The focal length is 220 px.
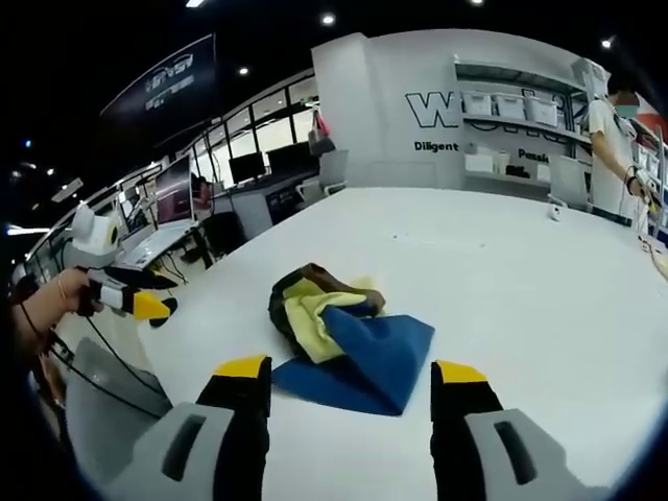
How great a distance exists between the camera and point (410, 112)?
2.09m

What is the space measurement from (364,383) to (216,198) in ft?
9.52

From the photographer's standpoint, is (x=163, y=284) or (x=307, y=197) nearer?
(x=163, y=284)

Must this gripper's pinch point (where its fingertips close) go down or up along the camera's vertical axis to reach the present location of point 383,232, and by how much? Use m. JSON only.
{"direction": "up", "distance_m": 0.138}

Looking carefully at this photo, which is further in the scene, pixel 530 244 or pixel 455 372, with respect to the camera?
pixel 530 244

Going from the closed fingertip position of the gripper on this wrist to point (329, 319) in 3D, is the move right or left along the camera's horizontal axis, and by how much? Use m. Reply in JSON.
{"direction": "left", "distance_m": 0.032}

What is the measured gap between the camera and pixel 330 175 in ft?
7.47

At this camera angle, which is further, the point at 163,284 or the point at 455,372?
the point at 163,284

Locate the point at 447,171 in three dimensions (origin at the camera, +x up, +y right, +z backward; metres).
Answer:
(1.081, 1.201, -2.292)

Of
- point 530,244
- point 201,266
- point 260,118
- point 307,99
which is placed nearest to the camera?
point 530,244

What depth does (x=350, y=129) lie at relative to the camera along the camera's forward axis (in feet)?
7.57

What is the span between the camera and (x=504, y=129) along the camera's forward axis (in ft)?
5.50

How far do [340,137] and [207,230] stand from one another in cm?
202.2

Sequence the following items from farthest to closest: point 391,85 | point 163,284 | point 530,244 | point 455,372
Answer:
point 391,85
point 530,244
point 163,284
point 455,372

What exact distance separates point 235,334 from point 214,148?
5.92 m

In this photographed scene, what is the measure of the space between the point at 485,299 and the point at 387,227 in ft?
1.23

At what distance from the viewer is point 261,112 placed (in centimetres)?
330.9

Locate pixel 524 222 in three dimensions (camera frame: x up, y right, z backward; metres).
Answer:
(0.130, 0.591, -0.550)

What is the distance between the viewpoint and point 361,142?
2345 millimetres

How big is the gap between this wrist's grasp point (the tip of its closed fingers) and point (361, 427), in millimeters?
135

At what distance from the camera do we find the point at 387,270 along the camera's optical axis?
1.445 ft

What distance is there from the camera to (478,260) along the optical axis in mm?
417

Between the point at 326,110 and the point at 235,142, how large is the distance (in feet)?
9.57

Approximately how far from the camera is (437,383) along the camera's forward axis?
0.265 feet

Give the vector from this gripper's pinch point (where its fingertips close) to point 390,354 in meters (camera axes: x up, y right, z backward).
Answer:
(-0.049, 0.038, -0.101)

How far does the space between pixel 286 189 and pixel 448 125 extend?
201.4 cm

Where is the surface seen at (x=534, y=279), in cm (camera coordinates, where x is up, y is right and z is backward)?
(-3.5, 38.0, -32.4)
